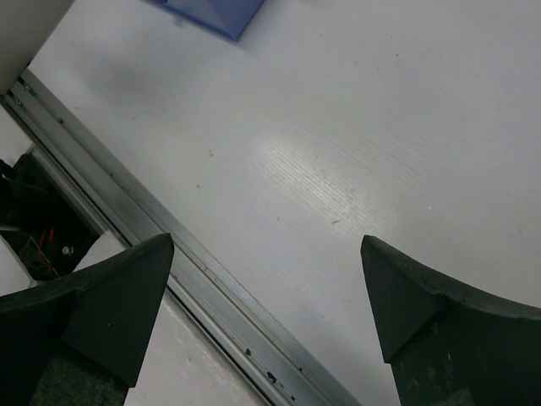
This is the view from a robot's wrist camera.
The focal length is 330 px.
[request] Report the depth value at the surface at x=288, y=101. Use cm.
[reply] 36.4 centimetres or so.
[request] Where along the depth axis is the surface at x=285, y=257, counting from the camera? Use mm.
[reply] Looks like 328 millimetres.
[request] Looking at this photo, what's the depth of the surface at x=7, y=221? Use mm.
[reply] Approximately 374 millimetres.
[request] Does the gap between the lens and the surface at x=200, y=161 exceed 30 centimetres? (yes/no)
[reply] yes
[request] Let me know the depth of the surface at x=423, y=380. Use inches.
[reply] I'd say 3.3 inches.
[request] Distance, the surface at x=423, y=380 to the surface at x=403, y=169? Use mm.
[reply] It comes to 250 millimetres.
